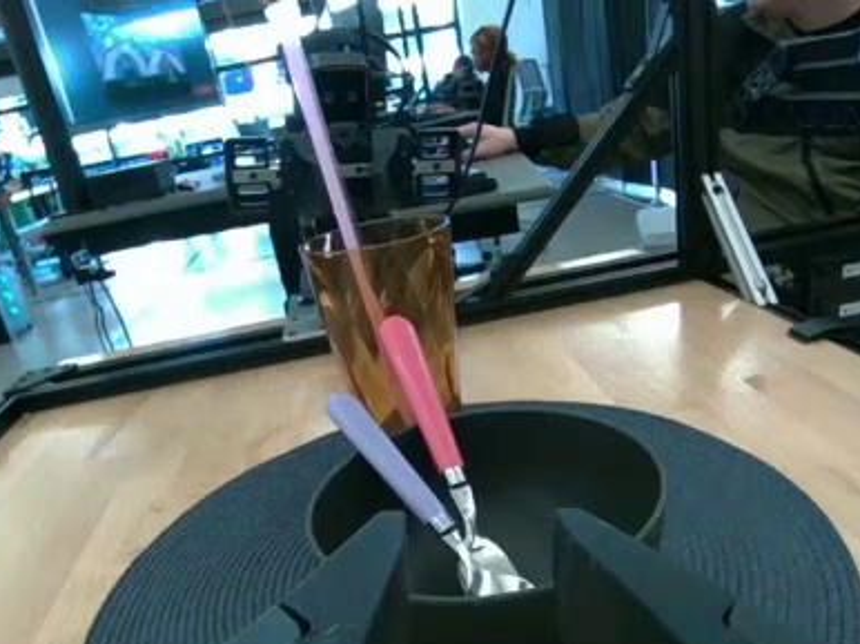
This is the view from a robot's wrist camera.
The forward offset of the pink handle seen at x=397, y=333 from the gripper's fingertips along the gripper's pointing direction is 28.0 centimeters.
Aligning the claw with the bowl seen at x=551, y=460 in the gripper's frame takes 6.0 centimeters to the right and 9.0 centimeters down.
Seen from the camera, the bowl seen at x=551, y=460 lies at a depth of 35.5 centimeters.
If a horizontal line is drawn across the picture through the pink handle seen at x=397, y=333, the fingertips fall below it.
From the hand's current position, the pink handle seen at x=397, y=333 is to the left.
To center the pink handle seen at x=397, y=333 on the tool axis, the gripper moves 1.6 centimeters to the left and 3.9 centimeters down.
